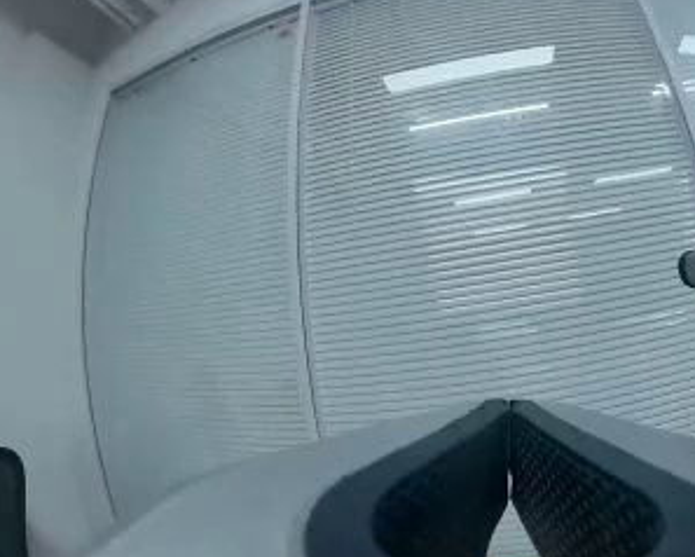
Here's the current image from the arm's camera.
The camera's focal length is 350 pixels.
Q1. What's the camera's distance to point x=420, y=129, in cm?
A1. Estimated at 88.4 centimetres.

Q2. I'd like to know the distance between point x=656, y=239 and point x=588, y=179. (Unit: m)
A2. Around 0.224 metres, point to point.

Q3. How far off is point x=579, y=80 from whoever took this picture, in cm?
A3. I'd estimate 68.1 centimetres.

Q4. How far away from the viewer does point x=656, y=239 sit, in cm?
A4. 58.4 centimetres from the camera.

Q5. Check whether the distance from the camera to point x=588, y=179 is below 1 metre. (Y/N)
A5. Y

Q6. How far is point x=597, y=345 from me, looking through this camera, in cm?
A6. 64.8 centimetres, roughly.

